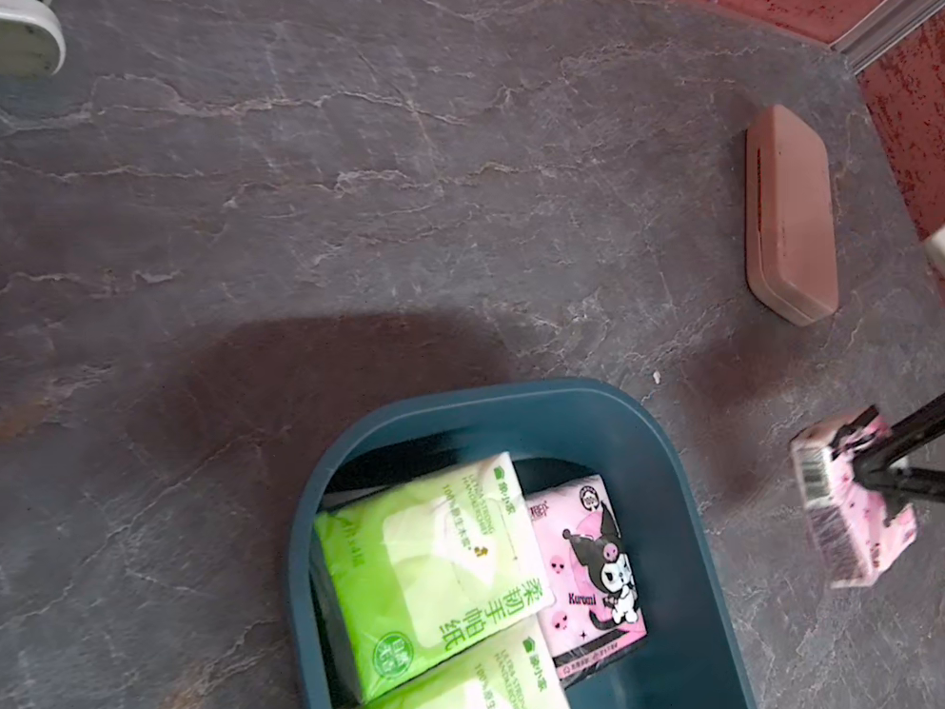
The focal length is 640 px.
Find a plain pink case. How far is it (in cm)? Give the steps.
Pixel: (788, 214)
Edges: (781, 106), (795, 324)
Apparent size = sqrt((795 - 781)^2 + (324 - 106)^2) = 218 px
Physical size: about 16.8 cm
Depth = focal length * physical size / apparent size = 640 * 16.8 / 218 = 49.3 cm
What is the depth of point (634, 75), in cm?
45.6
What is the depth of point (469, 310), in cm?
31.6
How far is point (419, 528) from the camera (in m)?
0.204
